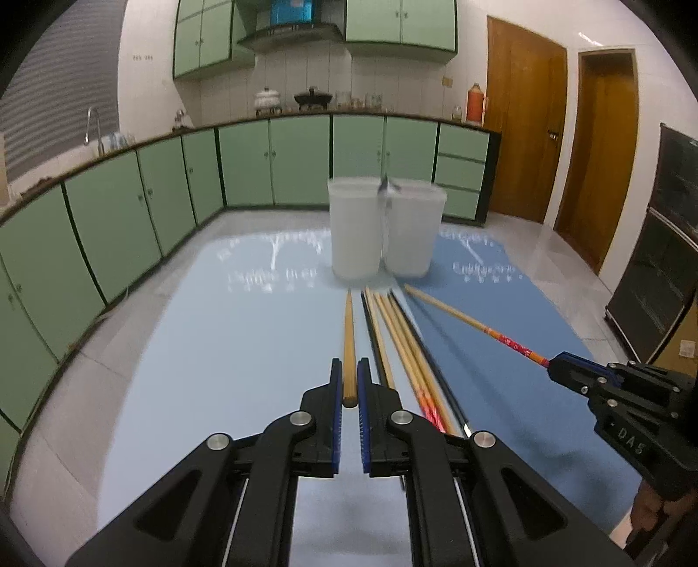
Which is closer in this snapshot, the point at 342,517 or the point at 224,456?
the point at 224,456

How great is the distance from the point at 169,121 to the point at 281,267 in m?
2.432

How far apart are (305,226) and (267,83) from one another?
60.53 inches

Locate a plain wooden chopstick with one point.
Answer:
(348, 332)

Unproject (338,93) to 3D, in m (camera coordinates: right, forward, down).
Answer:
(-0.081, 1.524, -1.461)

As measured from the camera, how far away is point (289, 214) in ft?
6.406

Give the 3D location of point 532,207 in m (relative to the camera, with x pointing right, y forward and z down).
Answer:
(1.900, 2.188, -0.921)

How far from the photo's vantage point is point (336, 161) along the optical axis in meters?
1.743

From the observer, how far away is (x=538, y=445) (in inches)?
6.75

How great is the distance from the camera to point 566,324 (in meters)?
0.301

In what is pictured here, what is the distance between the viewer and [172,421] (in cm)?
18.7

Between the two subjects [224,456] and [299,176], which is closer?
[224,456]

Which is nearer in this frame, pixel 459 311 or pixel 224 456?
pixel 224 456

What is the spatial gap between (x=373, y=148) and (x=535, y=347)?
1761 mm

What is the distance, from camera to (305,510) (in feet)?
0.472

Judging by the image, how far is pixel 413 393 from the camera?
9.00 inches

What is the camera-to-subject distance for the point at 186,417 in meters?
0.194

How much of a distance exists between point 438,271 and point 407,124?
1599mm
